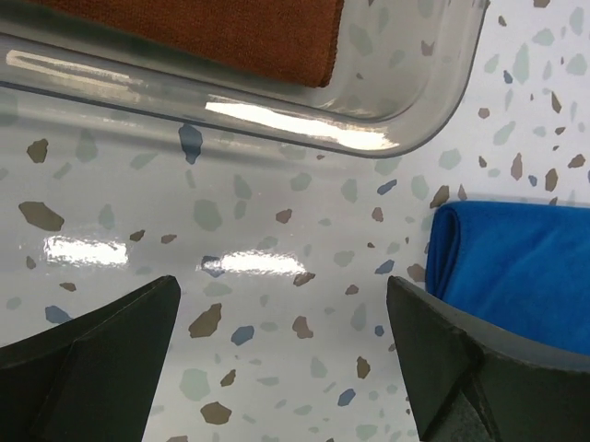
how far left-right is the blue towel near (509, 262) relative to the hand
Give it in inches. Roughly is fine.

right 7 inches

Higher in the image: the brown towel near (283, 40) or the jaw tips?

the brown towel near (283, 40)

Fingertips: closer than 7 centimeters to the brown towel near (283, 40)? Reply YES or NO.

NO

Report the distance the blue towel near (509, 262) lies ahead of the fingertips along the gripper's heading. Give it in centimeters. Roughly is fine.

8 centimeters

